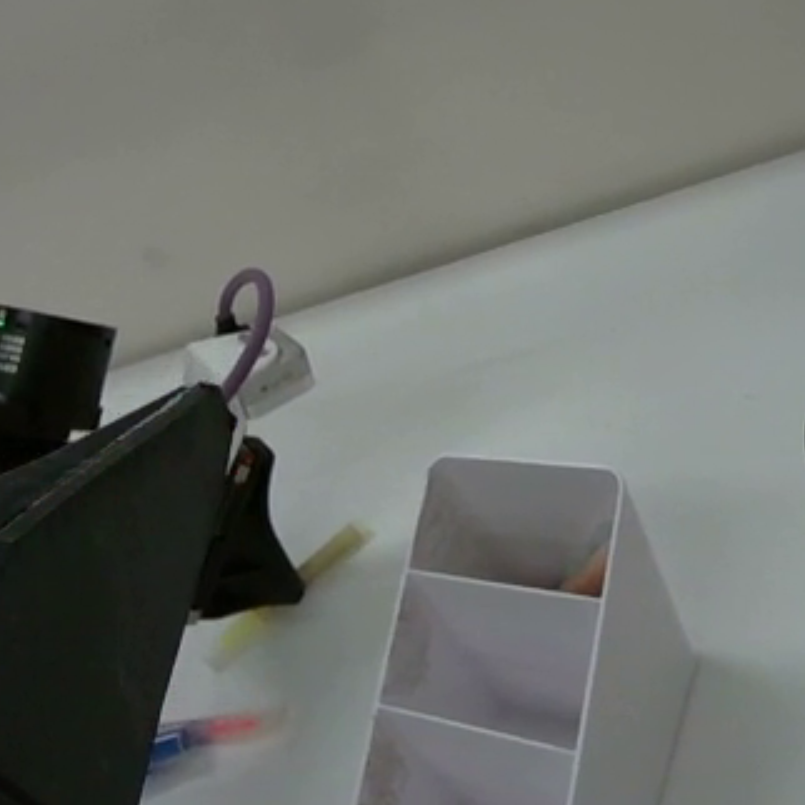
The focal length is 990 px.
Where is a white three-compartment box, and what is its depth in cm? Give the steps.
Pixel: (533, 698)
Edge pixels: (388, 647), (682, 708)
Span in pixels = sqrt((682 - 388)**2 + (708 - 647)**2) = 300 px
True span ~ 13.5 cm
Depth = focal length * true span / span in pixels = 990 * 13.5 / 300 = 44.5 cm
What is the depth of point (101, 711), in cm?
10.7
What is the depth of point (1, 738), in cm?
8.7
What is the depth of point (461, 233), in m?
0.802
